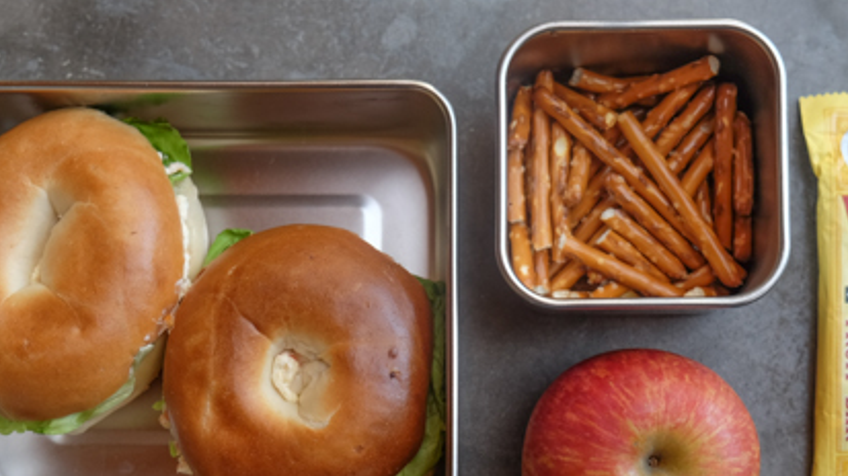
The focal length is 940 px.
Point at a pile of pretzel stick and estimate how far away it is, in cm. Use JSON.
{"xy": [631, 185], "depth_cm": 31.3}
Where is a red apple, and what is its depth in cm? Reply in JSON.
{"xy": [639, 460], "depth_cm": 28.3}
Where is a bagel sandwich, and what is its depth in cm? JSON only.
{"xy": [64, 267], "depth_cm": 28.6}
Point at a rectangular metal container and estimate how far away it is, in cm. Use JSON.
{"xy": [241, 185], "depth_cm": 33.8}
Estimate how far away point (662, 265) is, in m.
0.31
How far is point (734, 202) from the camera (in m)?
0.31
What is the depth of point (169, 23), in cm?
33.9
